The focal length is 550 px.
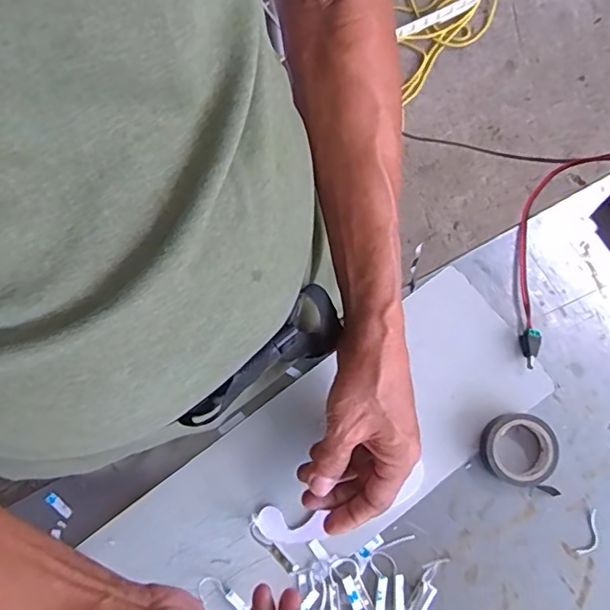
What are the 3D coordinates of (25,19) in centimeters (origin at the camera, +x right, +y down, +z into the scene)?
(-8.5, -8.7, 17.2)

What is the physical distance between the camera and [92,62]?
0.200 m

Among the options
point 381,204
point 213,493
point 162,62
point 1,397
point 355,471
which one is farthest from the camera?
point 213,493

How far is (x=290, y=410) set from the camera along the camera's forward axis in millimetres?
465

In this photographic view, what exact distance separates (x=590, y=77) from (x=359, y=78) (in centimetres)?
130.9

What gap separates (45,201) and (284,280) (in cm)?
12.4

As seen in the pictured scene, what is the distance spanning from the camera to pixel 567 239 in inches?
19.64

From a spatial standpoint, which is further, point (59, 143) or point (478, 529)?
point (478, 529)

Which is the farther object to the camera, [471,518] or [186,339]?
[471,518]

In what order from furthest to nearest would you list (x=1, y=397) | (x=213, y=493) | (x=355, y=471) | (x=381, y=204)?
(x=213, y=493)
(x=355, y=471)
(x=381, y=204)
(x=1, y=397)

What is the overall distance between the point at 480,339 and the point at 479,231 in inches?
34.58

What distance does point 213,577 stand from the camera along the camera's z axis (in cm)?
43.6

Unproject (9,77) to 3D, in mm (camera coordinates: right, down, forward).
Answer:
(-97, -75, 185)

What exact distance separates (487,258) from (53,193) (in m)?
0.378

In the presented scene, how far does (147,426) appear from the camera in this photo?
0.296m

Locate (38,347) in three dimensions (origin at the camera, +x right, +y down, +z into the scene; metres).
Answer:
(-0.111, 0.018, 0.231)

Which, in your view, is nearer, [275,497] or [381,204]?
[381,204]

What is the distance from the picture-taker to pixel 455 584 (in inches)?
16.89

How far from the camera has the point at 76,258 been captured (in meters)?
0.238

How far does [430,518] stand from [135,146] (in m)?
0.363

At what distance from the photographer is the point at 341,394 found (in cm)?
36.3

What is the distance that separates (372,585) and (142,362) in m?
0.285

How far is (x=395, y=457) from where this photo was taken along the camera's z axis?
36.5 centimetres
